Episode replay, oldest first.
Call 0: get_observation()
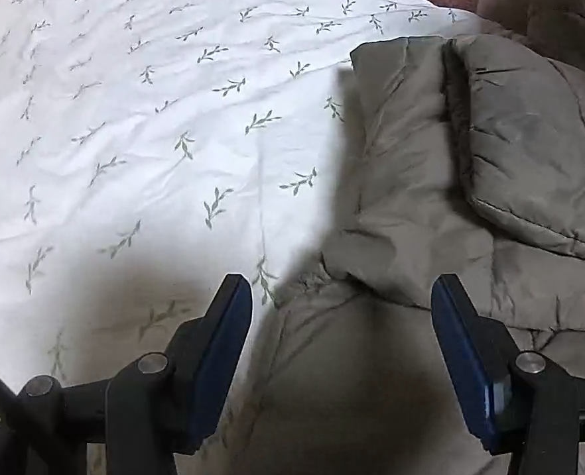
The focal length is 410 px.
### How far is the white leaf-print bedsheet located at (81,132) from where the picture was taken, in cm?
24.4cm.

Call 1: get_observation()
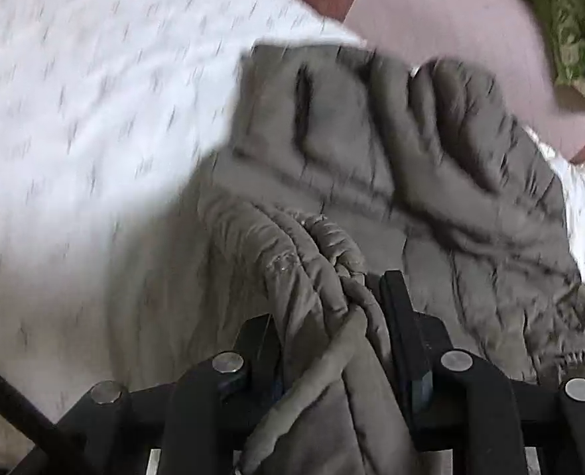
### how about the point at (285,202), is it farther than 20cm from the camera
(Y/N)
Y.

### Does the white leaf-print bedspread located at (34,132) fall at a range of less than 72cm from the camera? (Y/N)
Y.

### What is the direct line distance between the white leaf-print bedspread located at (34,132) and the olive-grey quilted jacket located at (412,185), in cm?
34.7cm.

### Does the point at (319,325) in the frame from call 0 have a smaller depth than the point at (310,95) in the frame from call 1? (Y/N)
Y.

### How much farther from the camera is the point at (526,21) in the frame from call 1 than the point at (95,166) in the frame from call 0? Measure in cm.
39.8cm.

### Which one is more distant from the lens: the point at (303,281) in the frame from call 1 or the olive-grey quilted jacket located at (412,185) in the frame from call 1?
The olive-grey quilted jacket located at (412,185) in the frame from call 1.

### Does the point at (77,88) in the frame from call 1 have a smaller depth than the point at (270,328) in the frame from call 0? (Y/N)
N.

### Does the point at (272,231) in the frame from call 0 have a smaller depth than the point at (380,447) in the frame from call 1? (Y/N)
N.

